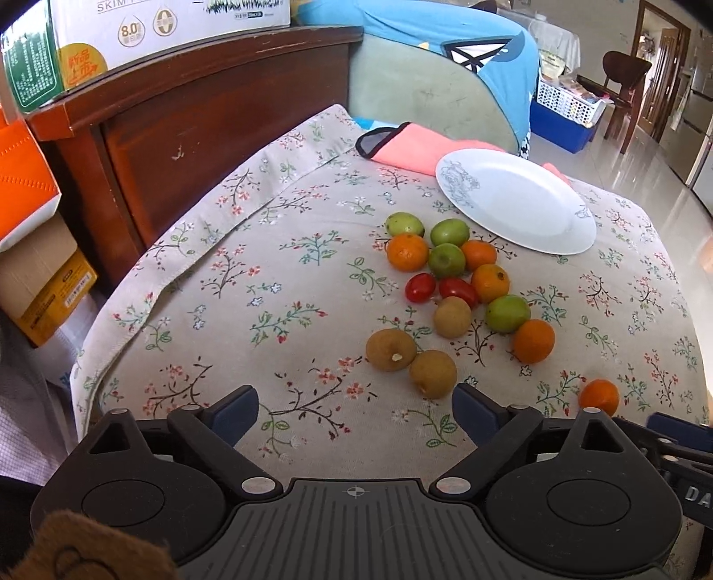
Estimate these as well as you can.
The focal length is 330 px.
Quick sanity check: pixel (525, 242) more than 0.12 m out from the camera?
=> Yes.
What's the depth of pixel (208, 117) in this frame? In meters, please.
=> 0.266
I'm trying to tell which is farther from the camera, pixel (300, 285) or pixel (407, 422).
=> pixel (300, 285)
How far does the camera sit from pixel (532, 427)? In meters, please.
=> 0.081
How far off is pixel (541, 281) from whoever took this picture? In meters, please.
=> 0.265
how far away is pixel (328, 370) from the camera in this shot
In meters, please.
=> 0.209
